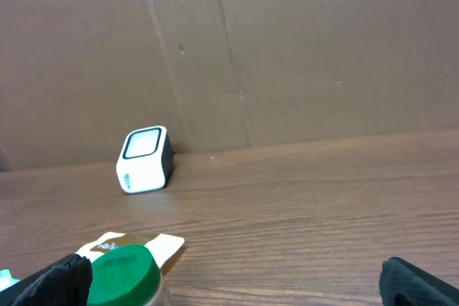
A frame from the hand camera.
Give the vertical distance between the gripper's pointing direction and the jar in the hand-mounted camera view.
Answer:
down 123 mm
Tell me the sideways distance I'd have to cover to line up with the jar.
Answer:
left 89 mm
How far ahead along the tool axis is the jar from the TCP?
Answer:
96 mm
